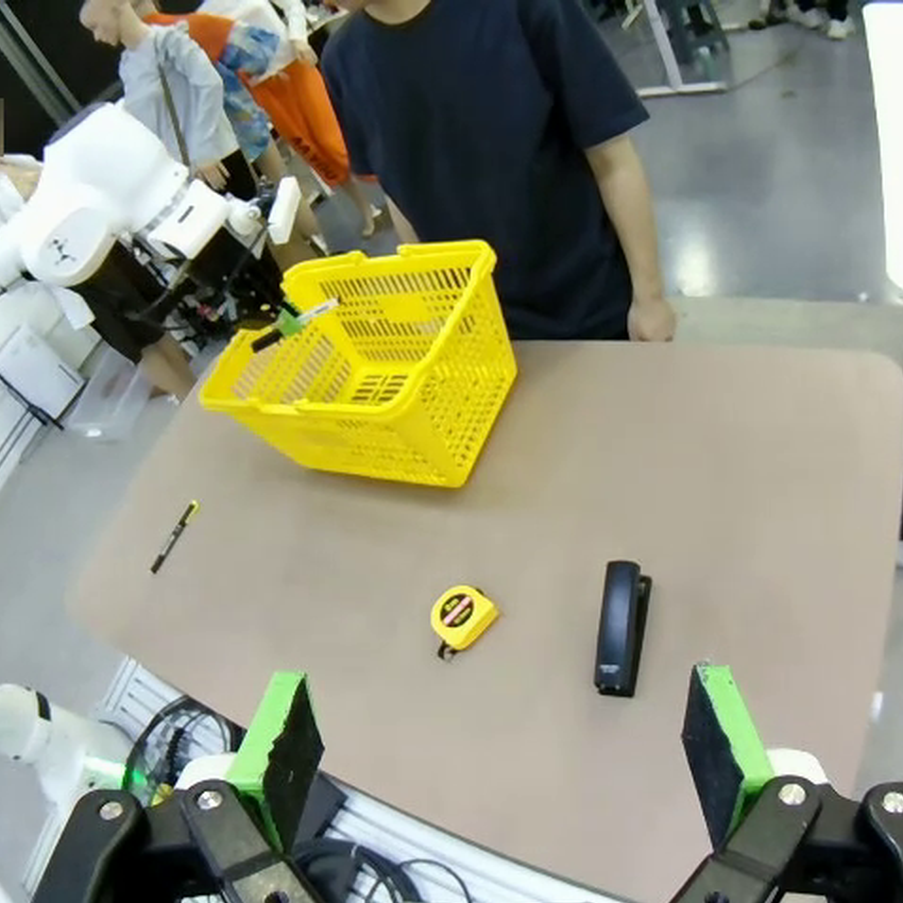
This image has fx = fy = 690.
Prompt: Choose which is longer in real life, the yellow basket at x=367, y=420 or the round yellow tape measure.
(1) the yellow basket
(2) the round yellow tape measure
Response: (1)

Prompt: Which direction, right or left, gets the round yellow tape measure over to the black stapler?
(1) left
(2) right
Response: (2)

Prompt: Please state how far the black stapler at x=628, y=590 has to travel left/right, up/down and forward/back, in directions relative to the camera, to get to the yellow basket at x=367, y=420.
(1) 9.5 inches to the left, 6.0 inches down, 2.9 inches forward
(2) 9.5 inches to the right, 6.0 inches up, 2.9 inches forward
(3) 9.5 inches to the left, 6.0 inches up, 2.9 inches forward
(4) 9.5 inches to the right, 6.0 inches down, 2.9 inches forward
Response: (3)

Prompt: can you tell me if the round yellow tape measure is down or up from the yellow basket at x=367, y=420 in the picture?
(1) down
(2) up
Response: (1)

